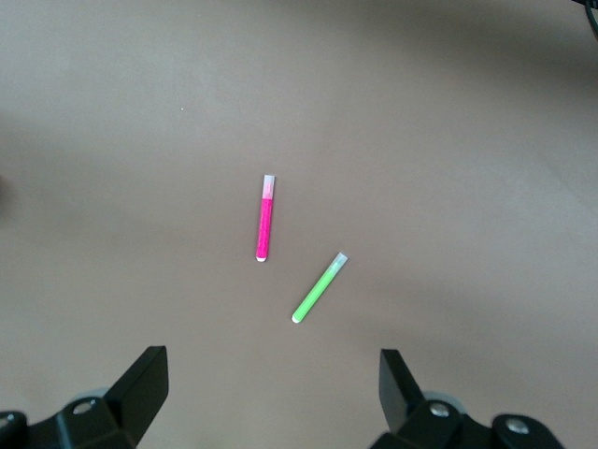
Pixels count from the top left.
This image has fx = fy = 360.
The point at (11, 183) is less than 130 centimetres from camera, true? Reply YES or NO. YES
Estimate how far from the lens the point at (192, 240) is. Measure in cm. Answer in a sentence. The depth of the point at (192, 240) is 57.1 centimetres.
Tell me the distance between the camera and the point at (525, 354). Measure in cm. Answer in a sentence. The camera depth at the point at (525, 354) is 55.4 centimetres.
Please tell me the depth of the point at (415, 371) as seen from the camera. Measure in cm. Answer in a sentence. In this image, the depth of the point at (415, 371) is roughly 57.1 centimetres.
